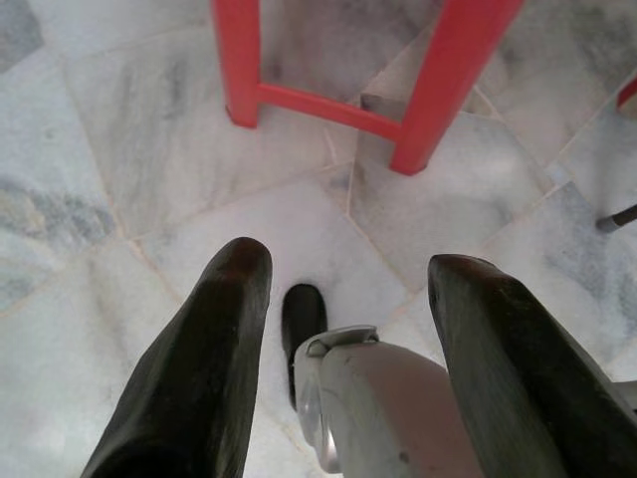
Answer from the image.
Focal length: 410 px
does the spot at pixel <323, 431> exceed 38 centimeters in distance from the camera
No.
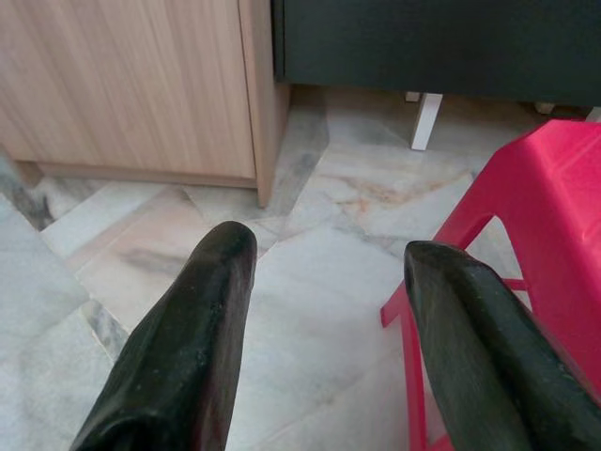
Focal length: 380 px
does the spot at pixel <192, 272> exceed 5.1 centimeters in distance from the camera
Yes.
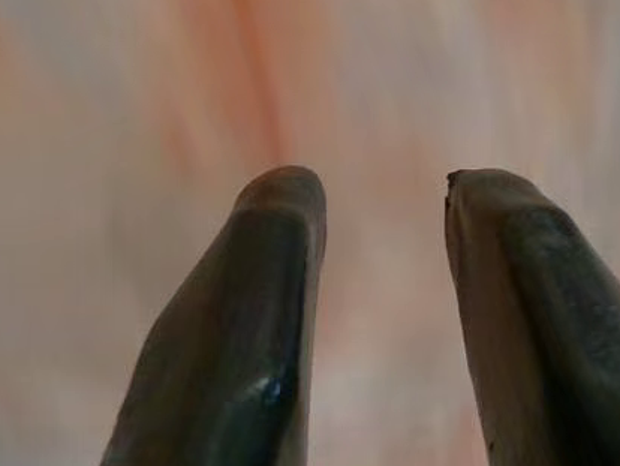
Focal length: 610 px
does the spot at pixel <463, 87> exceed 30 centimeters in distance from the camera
No.
